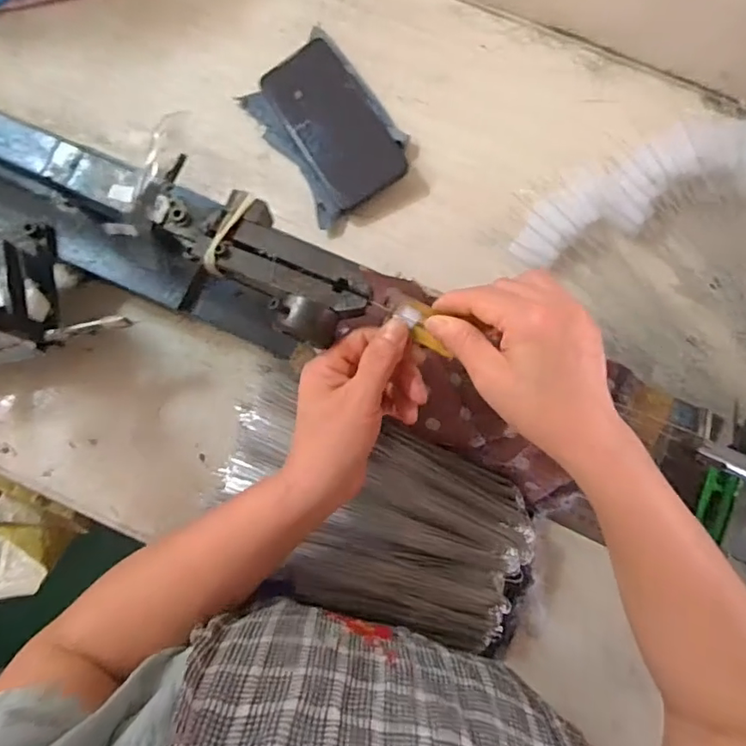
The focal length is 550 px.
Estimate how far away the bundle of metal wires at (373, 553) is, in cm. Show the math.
Edges: (222, 468), (532, 561)
True size across the line of sight ~ 27.5 cm
Size in pixels = sqrt((532 - 222)**2 + (561 - 468)**2) = 324 px
Distance = focal length * true size / size in pixels = 550 * 27.5 / 324 = 46.7 cm
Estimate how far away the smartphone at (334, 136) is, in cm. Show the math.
Edges: (289, 56), (379, 193)
True size across the line of sight ~ 15.5 cm
Size in pixels = sqrt((379 - 289)**2 + (193 - 56)**2) = 164 px
Distance = focal length * true size / size in pixels = 550 * 15.5 / 164 = 52.0 cm
